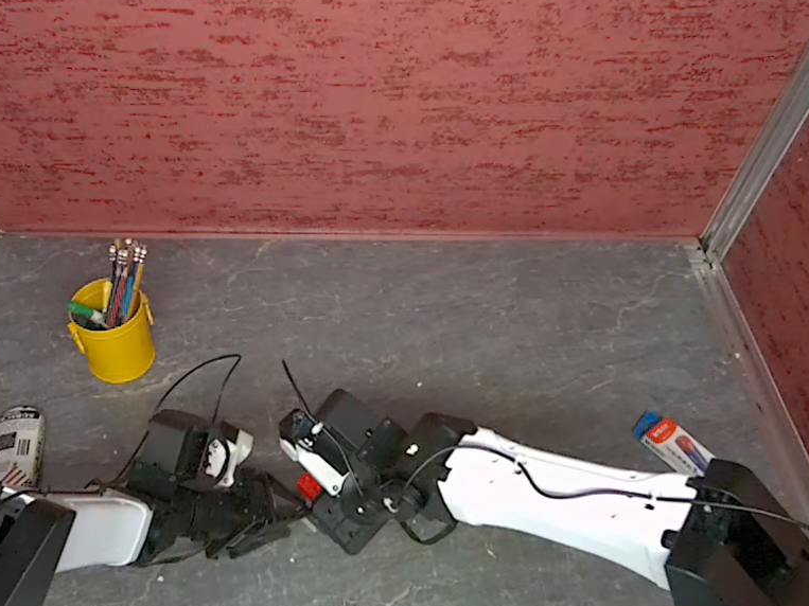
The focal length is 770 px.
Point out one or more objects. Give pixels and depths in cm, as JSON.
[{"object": "yellow pencil cup", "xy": [116, 352], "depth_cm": 101.0}, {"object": "coloured pencils in cup", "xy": [127, 259], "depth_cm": 97.0}]
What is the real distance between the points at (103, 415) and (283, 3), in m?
0.581
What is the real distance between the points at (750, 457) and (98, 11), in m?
1.012
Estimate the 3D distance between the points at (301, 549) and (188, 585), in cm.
13.7
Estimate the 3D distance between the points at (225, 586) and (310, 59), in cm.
66.6
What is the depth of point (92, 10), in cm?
96.2
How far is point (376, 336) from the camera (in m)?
1.116
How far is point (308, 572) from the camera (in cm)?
89.6
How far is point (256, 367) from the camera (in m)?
1.078
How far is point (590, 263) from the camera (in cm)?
121.1
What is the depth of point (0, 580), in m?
0.474
